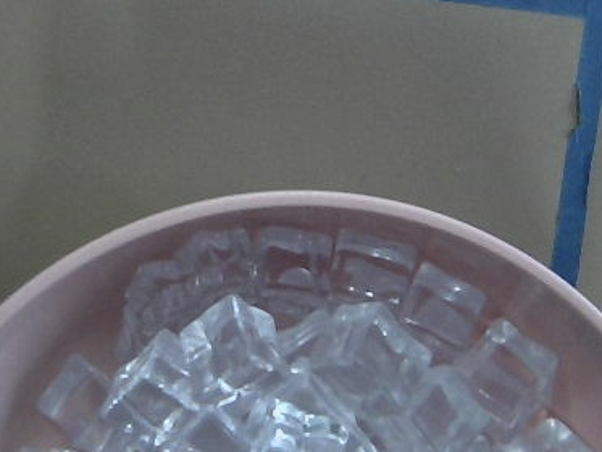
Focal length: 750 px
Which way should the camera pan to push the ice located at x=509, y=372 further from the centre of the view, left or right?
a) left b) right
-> a) left
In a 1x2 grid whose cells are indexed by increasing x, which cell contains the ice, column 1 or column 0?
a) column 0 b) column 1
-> b) column 1
